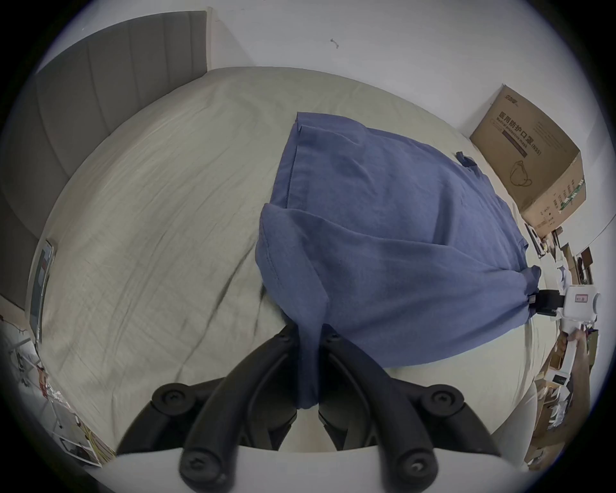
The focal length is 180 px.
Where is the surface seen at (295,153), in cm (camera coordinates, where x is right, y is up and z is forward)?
(-1.6, 11.5, 20.6)

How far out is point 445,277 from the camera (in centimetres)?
15.4

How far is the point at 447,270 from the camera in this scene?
0.517ft

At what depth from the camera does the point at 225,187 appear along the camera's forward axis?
0.547ft

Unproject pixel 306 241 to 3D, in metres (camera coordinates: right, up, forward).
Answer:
(-0.001, 0.004, 0.148)

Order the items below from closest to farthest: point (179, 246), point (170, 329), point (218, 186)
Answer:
point (170, 329), point (179, 246), point (218, 186)

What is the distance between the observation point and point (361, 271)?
0.144 metres

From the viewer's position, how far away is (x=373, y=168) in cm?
21.6

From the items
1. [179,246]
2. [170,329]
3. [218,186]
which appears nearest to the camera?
[170,329]

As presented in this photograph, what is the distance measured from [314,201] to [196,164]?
0.495 ft

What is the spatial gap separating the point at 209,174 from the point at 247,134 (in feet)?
0.304

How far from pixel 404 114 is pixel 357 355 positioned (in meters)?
0.648

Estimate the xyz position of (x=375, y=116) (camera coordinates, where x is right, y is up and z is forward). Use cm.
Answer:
(15.7, 30.7, 33.7)

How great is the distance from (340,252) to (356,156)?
151mm

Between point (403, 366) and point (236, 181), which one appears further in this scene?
point (236, 181)

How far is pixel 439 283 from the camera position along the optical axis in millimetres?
150

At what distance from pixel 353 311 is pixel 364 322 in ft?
0.042

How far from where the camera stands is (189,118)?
23.3cm

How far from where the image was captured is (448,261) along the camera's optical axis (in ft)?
0.530

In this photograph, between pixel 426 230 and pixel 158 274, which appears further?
pixel 426 230

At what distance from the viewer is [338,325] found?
0.125 m

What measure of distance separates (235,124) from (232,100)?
0.135 m
